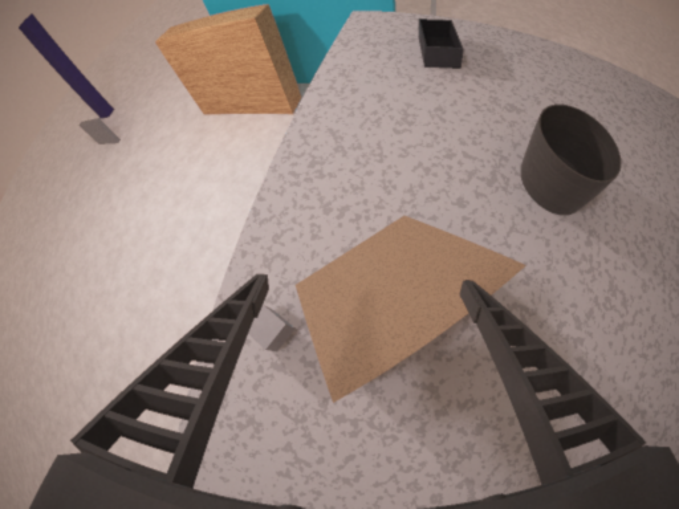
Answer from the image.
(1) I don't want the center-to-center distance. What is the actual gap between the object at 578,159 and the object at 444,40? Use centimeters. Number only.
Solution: 19.1
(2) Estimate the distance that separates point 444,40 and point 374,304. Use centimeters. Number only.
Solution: 51.6
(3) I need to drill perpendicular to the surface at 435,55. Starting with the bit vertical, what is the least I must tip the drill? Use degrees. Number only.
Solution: 89
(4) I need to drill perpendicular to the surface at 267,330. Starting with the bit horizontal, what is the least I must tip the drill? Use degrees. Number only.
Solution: 90
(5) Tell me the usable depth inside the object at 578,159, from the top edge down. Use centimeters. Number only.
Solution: 8.2
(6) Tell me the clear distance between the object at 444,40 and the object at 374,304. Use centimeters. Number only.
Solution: 28.6
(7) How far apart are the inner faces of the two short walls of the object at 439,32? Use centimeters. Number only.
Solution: 10.3
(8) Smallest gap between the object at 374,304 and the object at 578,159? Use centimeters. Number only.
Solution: 14.3
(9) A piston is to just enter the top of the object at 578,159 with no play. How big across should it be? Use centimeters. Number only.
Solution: 10.8
